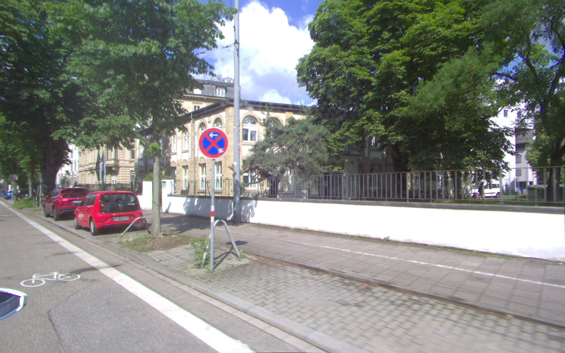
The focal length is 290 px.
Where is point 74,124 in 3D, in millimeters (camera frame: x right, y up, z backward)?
(-12650, 3366, -17521)

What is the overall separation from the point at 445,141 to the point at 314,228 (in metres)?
9.08

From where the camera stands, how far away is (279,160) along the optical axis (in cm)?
1578

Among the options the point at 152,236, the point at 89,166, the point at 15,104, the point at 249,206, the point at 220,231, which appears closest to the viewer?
the point at 152,236

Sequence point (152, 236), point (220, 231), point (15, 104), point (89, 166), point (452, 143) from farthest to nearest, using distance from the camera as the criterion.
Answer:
1. point (89, 166)
2. point (15, 104)
3. point (452, 143)
4. point (220, 231)
5. point (152, 236)

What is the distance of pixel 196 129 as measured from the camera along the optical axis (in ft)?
86.4

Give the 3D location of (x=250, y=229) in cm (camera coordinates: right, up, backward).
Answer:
(-112, -157, -996)

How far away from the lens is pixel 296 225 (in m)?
9.70

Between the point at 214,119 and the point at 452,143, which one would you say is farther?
the point at 214,119

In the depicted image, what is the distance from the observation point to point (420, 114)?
1252 centimetres

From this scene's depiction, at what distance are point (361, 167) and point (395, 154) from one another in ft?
26.1

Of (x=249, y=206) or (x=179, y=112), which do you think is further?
(x=249, y=206)

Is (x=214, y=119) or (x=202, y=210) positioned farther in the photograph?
(x=214, y=119)

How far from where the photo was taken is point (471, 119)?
1195cm

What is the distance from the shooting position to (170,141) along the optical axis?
98.1 feet

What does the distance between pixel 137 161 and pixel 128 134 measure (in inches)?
786

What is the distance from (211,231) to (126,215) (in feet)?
10.8

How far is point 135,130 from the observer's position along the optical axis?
1919 cm

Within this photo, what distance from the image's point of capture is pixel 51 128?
58.6 feet

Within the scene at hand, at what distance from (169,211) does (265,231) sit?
9.04 m

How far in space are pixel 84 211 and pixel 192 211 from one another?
4808 millimetres

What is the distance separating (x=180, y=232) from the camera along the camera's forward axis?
9.11 metres

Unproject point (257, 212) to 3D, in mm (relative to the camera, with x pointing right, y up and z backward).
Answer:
(-951, -1115, -11068)
